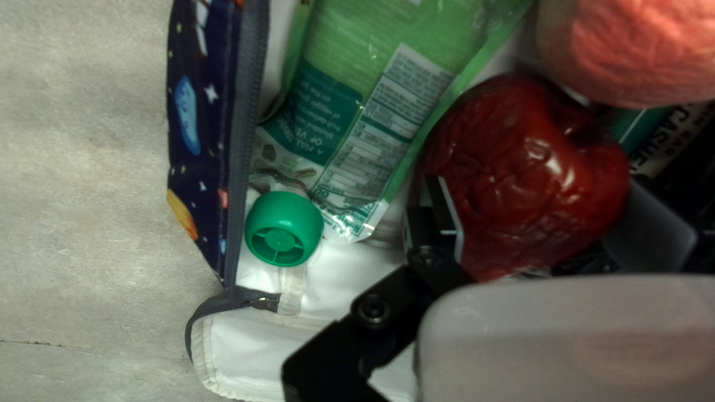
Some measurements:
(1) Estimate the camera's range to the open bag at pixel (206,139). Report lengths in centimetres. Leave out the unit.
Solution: 11.5
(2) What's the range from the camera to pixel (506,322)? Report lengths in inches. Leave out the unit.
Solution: 2.8
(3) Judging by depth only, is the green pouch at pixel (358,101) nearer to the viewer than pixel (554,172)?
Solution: No.
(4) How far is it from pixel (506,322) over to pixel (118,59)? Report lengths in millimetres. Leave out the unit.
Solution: 186
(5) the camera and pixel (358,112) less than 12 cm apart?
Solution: No.
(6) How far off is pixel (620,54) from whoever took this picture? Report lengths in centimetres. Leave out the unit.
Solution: 10.3
